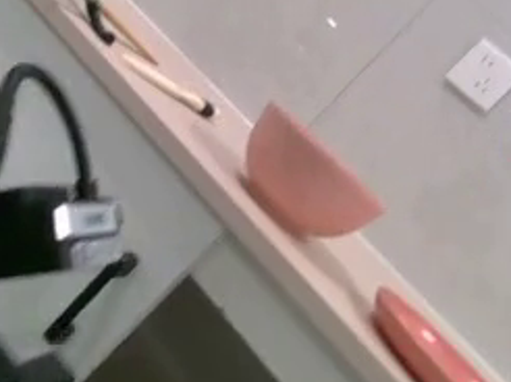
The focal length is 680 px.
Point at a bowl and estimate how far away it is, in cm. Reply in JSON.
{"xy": [310, 192], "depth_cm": 56.9}
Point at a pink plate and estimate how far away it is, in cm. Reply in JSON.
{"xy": [443, 372], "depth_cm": 47.8}
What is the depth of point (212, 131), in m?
0.71
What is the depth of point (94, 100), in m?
0.61
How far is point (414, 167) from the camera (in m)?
1.07
